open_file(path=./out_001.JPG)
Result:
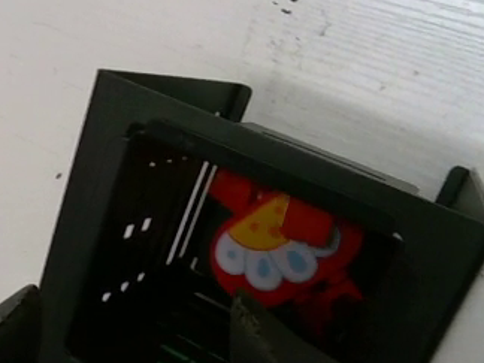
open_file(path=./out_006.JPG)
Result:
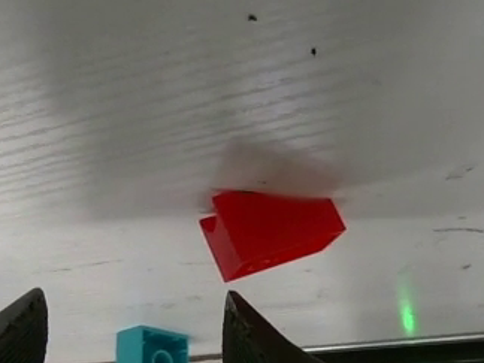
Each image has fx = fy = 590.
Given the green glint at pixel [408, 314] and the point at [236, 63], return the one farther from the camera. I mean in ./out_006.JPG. green glint at pixel [408, 314]
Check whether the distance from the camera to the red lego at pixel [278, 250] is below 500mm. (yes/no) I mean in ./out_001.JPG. yes
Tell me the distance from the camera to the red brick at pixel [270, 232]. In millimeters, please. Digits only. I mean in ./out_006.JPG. 152
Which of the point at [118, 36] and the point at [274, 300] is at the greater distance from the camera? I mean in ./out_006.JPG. point at [274, 300]
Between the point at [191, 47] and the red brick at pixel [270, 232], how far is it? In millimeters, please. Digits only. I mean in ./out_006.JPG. 62
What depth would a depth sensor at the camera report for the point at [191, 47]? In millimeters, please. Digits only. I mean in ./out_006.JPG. 105
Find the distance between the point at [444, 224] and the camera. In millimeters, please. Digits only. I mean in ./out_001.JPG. 139
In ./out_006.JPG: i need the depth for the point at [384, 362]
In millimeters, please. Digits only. 332
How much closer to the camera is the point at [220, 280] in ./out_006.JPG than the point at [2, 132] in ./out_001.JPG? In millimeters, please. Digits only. 113
